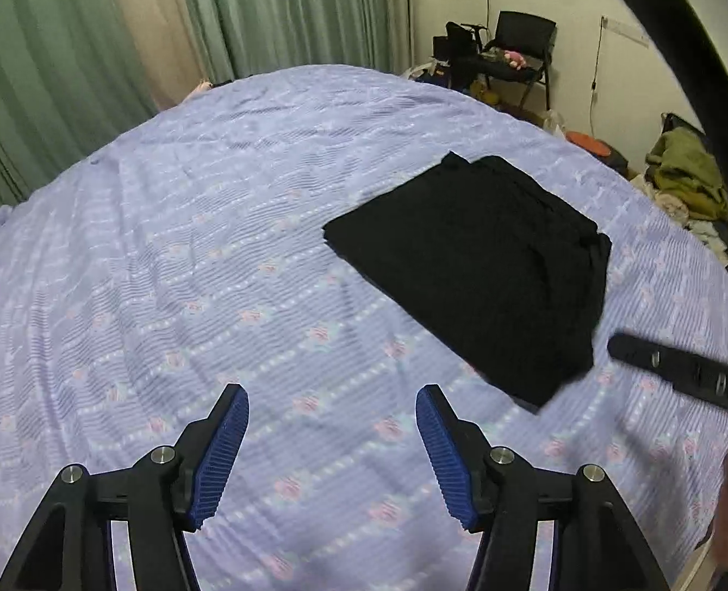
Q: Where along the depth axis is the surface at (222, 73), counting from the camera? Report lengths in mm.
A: 1532
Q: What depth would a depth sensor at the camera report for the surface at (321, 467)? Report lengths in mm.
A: 217
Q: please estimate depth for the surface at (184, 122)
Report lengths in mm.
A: 727
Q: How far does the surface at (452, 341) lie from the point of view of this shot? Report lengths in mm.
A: 277
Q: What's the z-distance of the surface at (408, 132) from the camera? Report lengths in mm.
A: 559
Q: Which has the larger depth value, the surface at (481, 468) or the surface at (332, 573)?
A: surface at (332, 573)
